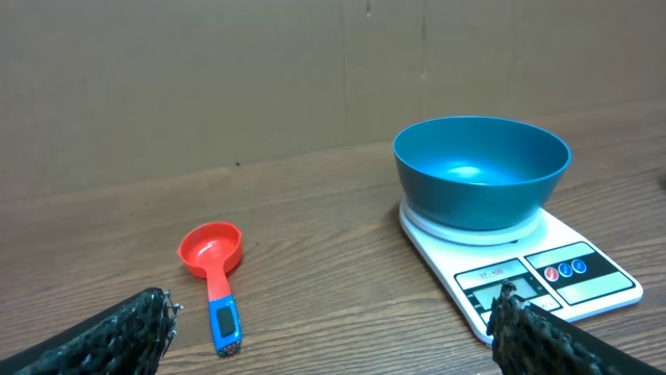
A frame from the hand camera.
**Question:** Seen from the wrist camera, is moving the white scale at pixel (537,254) toward the blue handle a move to the right or to the left?
**Answer:** Left.

**Question:** In the camera view, which way is the blue bowl at pixel (482,165) from the blue handle: left or right?
**Answer:** Right.

**Question:** Is a 20 centimeters forward movement of the gripper going to overshoot the blue bowl at pixel (482,165) with the fingertips?
**Answer:** No.

**Question:** Toward the blue bowl at pixel (482,165), does the white scale at pixel (537,254) need to move up or down in the image?
**Answer:** Up.

